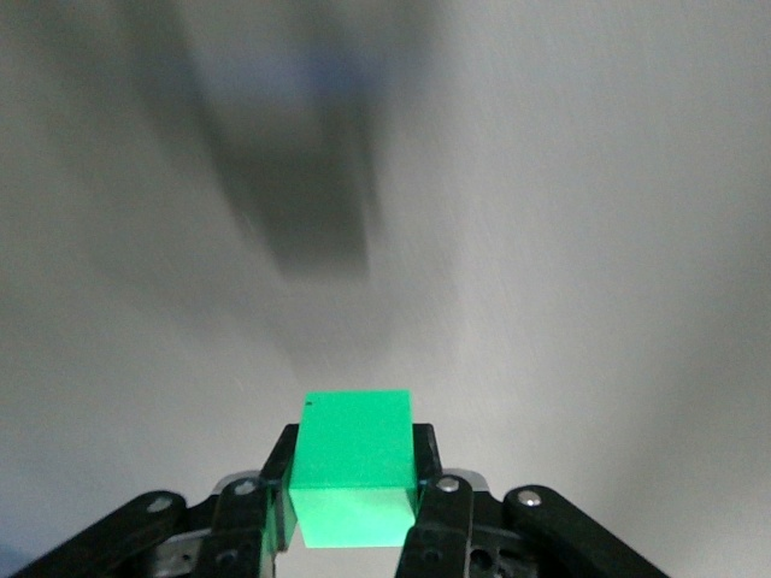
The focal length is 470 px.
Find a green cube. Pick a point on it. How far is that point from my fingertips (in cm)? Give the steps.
Where the fingertips would meet: at (359, 470), depth ≈ 16.4 cm
Green cube: at (354, 484), depth ≈ 12.4 cm
Forward = object depth - fingertip depth = 12.4 - 16.4 = -4.0 cm
Right of the fingertips ≈ 0.1 cm
Down from the fingertips ≈ -1.1 cm
Distance = √(forward² + right² + down²) = √((-4.0)² + 0.1² + (-1.1)²) = 4.1 cm
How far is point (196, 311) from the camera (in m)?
0.198
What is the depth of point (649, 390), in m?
0.237
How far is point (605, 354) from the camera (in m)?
0.219
